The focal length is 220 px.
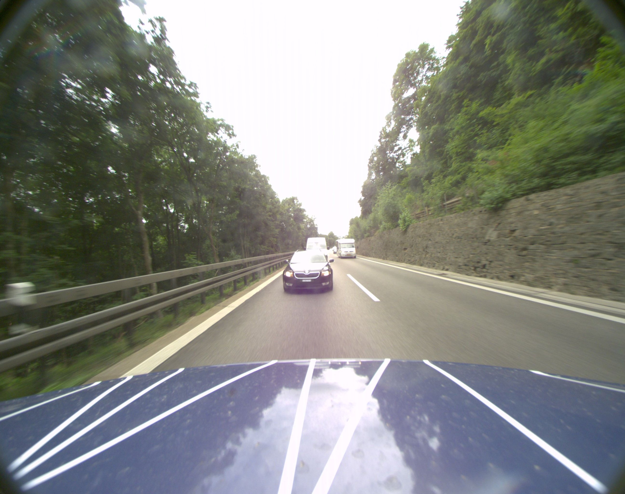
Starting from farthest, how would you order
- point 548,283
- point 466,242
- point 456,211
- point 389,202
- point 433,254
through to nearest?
point 389,202, point 433,254, point 456,211, point 466,242, point 548,283

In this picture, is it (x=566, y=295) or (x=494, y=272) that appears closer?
(x=566, y=295)

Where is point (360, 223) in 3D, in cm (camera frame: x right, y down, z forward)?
(846, -470, 3935)

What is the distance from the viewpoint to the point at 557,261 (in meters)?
6.28

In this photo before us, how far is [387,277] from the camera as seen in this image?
10952mm

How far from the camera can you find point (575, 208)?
6126 mm

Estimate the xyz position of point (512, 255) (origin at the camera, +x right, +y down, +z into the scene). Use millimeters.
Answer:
(6980, 196, 7714)

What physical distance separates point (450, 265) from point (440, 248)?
4.98 feet

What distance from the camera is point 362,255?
34.1m

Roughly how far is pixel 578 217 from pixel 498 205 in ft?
9.33

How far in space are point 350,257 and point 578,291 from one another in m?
24.4

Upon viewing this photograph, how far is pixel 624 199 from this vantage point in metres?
5.14

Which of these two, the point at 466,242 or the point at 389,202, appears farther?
the point at 389,202

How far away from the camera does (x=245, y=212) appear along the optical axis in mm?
23936

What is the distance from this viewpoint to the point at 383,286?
8879mm

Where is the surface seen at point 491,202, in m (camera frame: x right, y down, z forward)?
(7.23, -1.90, 8.94)

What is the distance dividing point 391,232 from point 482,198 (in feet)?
41.3

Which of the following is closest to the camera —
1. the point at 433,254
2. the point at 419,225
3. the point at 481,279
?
the point at 481,279

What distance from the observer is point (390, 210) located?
878 inches

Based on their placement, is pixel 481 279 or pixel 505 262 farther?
pixel 481 279

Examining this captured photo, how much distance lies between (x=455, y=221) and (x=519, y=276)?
4.89 meters

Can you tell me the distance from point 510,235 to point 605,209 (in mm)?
2630

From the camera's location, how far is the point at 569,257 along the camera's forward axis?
5.98 metres
